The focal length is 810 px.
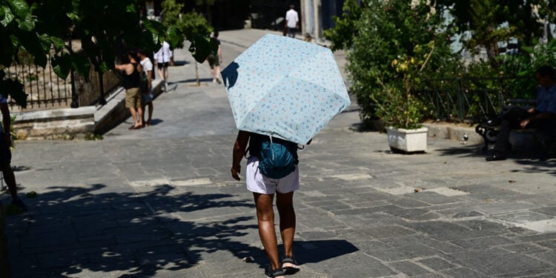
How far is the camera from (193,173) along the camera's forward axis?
1176cm

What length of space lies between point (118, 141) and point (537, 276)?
11197 millimetres

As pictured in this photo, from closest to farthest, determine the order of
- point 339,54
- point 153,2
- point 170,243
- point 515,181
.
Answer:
point 170,243
point 515,181
point 339,54
point 153,2

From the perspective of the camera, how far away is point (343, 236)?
7.33 m

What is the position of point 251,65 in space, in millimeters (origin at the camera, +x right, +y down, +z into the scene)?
(-193, -537, 5941)

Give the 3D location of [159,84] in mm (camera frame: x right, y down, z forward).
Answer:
(-3513, -1608, 24125)

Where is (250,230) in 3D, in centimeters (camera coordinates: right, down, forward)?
(-26, 89, 782)

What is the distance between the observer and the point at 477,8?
45.7 ft

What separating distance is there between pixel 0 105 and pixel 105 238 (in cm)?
228

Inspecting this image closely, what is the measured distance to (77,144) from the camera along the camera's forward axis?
15.6 meters

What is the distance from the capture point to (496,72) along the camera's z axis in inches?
570

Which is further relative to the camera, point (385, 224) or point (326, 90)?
point (385, 224)

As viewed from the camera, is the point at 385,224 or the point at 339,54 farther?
the point at 339,54

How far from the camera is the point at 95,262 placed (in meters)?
6.85

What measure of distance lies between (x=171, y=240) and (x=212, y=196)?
7.57ft

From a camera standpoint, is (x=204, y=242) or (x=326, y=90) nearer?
(x=326, y=90)

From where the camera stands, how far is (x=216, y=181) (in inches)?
433

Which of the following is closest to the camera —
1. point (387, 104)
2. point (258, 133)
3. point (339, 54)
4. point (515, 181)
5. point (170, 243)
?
point (258, 133)

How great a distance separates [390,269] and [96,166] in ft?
25.1

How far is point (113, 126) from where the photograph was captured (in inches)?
707

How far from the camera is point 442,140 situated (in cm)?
1445

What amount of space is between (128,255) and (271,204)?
1680mm

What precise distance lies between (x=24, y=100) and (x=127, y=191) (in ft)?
16.3
